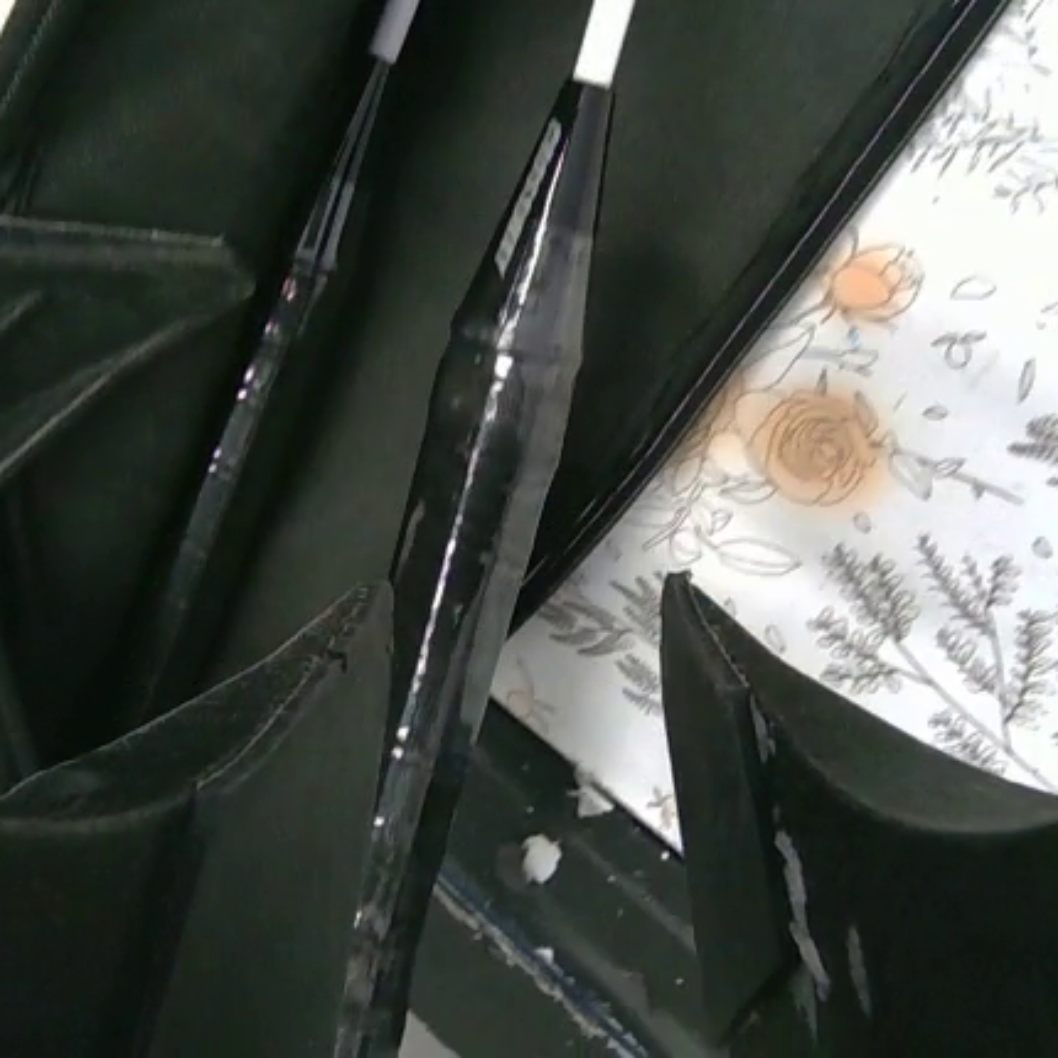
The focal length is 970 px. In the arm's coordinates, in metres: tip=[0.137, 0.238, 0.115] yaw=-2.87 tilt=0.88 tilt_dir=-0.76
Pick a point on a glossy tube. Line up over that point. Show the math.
Glossy tube: at (515, 350)
Where the gripper would land: (755, 503)
Offset right in the image: about -0.017 m
Offset up in the image: about 0.038 m
Image right, in the arm's axes = (cos(yaw), sin(yaw)) = (cos(-2.87), sin(-2.87)) = (-0.963, -0.268)
Image up, in the arm's axes = (-sin(yaw), cos(yaw)) = (0.268, -0.963)
Move = offset right * image right + offset up * image up = -0.017 * (-0.963, -0.268) + 0.038 * (0.268, -0.963) = (0.027, -0.032) m
Goal = tip + move = (0.137, 0.238) + (0.027, -0.032) = (0.164, 0.206) m
Distance to move = sqrt(0.027^2 + (-0.032)^2) = 0.042 m
Lined up to begin with (within 0.02 m)? 0.042 >= 0.02, so no
